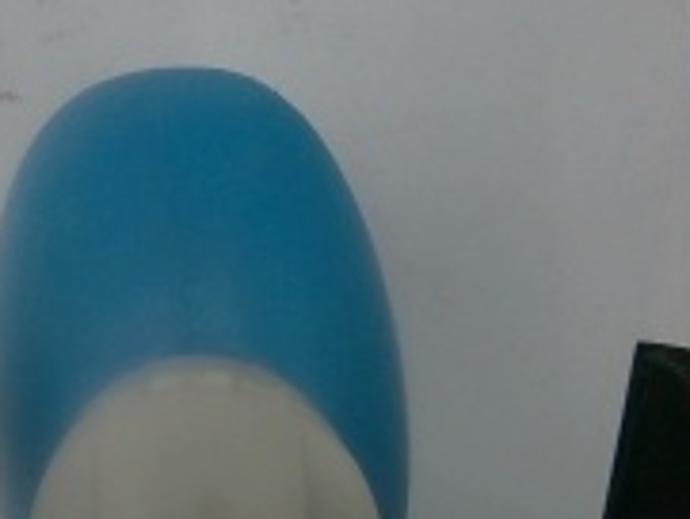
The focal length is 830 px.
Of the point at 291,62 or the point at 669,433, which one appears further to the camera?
the point at 291,62

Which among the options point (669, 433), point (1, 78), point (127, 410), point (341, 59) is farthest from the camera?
point (341, 59)

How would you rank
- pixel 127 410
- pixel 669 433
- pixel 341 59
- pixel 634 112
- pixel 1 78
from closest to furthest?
pixel 127 410
pixel 669 433
pixel 1 78
pixel 341 59
pixel 634 112

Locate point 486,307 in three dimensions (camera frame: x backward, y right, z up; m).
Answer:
(-0.270, 0.042, -0.015)

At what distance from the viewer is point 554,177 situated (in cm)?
27.2

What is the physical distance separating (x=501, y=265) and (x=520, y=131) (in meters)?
0.040

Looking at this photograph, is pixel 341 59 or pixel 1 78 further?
pixel 341 59

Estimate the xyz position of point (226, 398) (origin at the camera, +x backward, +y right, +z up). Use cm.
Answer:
(-7.4, -1.1, -1.2)

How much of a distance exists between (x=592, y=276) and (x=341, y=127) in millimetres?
91

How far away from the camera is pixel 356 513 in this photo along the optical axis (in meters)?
0.075

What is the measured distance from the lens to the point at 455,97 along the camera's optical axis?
0.864 feet

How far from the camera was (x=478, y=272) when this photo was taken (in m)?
0.269

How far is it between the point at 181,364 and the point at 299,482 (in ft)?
0.056

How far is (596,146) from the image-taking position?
0.274 m

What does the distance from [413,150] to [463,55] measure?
31 millimetres

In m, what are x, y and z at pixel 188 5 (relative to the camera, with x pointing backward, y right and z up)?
(-0.244, -0.046, 0.074)

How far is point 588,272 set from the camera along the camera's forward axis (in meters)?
0.277

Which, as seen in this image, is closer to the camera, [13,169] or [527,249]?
[13,169]

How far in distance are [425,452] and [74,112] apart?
150 millimetres

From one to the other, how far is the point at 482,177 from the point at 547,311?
4.6 centimetres

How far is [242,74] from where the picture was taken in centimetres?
24.9

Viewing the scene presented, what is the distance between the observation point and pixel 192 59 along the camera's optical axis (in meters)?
0.245

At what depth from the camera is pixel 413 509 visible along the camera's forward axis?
270mm
